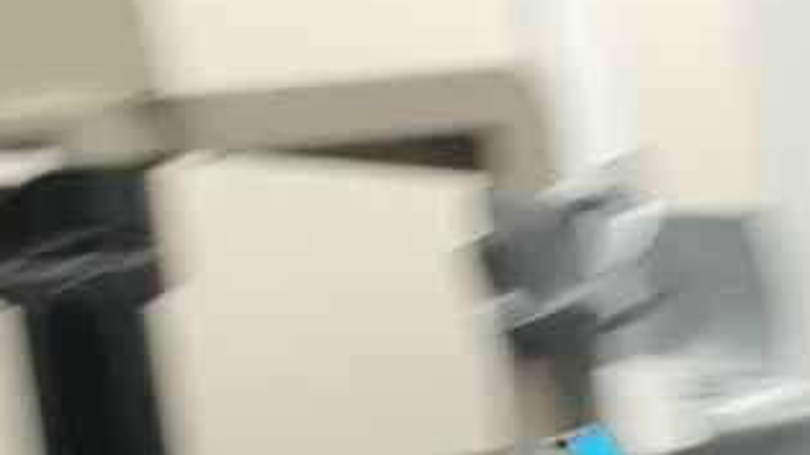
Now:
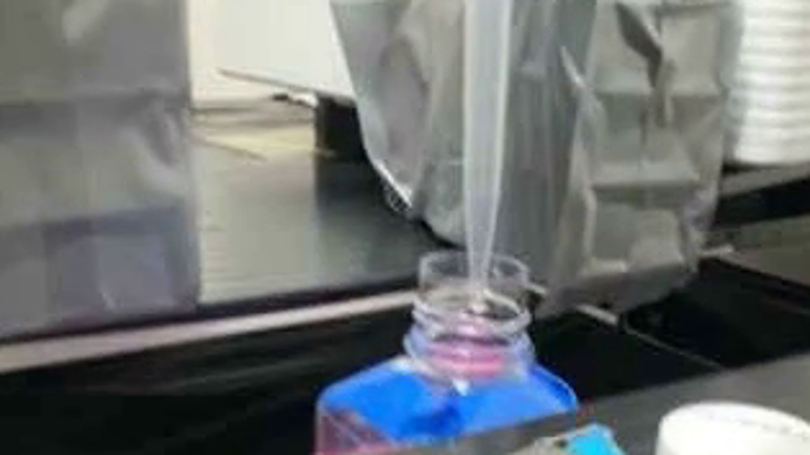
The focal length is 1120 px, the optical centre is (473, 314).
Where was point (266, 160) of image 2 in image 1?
out of view
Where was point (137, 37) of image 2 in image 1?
out of view
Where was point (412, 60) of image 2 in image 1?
out of view
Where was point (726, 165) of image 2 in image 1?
out of view
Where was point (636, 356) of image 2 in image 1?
out of view
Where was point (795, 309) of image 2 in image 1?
out of view
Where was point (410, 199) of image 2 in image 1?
out of view
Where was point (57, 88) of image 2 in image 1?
out of view
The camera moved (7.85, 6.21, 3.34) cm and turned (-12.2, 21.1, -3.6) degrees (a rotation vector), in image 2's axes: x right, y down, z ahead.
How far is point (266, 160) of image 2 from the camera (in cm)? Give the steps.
Same point in image 1: out of view, so can't triangulate
Estimated depth ≈ 68.7 cm
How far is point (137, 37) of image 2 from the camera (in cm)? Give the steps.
Same point in image 1: out of view, so can't triangulate
Estimated depth ≈ 35.1 cm
